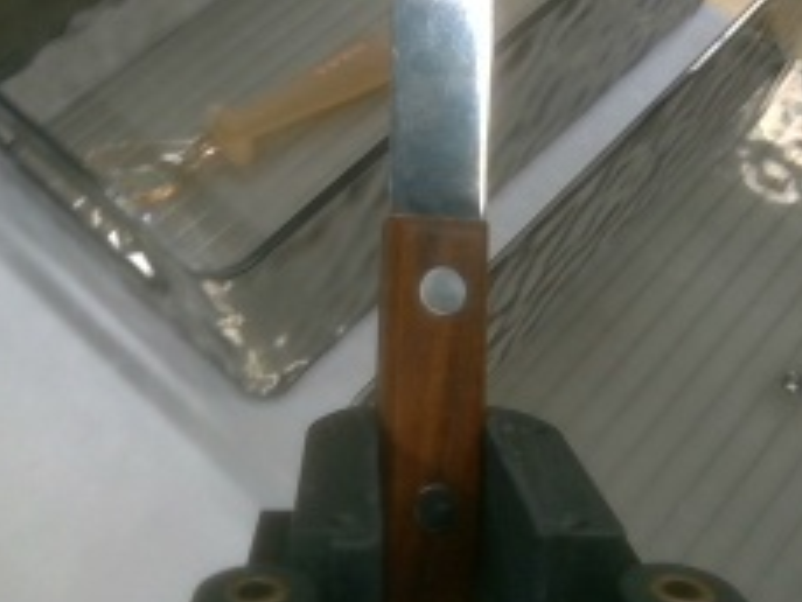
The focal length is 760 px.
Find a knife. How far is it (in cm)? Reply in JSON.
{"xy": [436, 250], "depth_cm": 8.4}
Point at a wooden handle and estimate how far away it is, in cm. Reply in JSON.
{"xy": [351, 75], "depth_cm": 28.0}
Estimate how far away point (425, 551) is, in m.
0.087
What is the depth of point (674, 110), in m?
0.209
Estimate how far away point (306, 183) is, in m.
0.278
